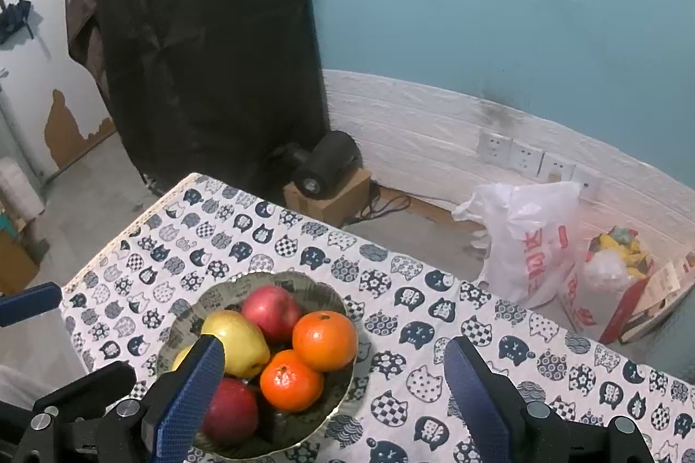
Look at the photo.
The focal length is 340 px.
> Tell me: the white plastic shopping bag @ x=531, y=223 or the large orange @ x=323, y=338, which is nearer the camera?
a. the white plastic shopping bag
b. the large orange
b
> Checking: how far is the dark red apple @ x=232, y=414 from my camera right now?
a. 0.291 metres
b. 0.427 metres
a
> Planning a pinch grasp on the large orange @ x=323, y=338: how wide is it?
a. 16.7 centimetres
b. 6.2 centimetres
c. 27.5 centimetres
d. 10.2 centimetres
b
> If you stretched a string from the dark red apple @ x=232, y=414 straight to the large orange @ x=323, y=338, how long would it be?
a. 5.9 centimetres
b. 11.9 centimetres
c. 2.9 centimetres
b
